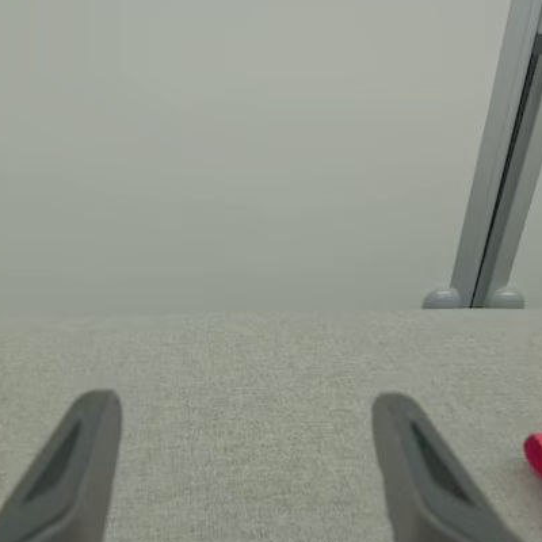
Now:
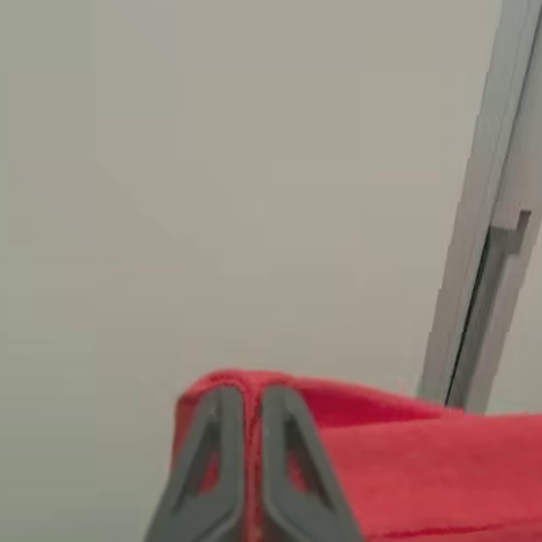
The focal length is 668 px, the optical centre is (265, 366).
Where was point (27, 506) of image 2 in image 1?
[154, 277]
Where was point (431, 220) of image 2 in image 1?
[485, 25]
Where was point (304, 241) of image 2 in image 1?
[377, 45]
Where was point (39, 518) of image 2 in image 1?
[164, 287]
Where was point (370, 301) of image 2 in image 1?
[432, 99]
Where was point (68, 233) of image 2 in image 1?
[189, 41]
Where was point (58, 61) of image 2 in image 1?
out of view
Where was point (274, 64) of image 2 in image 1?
out of view
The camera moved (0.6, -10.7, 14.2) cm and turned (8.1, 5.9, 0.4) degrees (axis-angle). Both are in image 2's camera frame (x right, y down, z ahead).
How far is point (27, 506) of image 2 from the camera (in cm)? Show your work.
Match in image 1: (154, 277)
Lens distortion: small
Without the rotation = (154, 277) rotated by (-8.1, -5.9, -0.4) degrees = (83, 372)
Parallax in y = 372 − 506 = -134 px
Pixels from centre = 372 − 366 = 6 px
Depth = (focal length × move down − pixels from centre × move ahead) / parallax = (668 × (-10.7) − 6 × 14.2) / (-134) = (-7147.6 − 85.2) / (-134) = -7232.8 / (-134) = 54.0 cm
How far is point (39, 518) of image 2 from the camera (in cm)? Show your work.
Match in image 1: (164, 287)
Lens distortion: small
Without the rotation = (164, 287) rotated by (-8.1, -5.9, -0.4) degrees = (93, 382)
Parallax in y = 382 − 518 = -136 px
Pixels from centre = 382 − 366 = 16 px
Depth = (focal length × move down − pixels from centre × move ahead) / parallax = (668 × (-10.7) − 16 × 14.2) / (-136) = (-7147.6 − 227.2) / (-136) = -7374.8 / (-136) = 54.2 cm
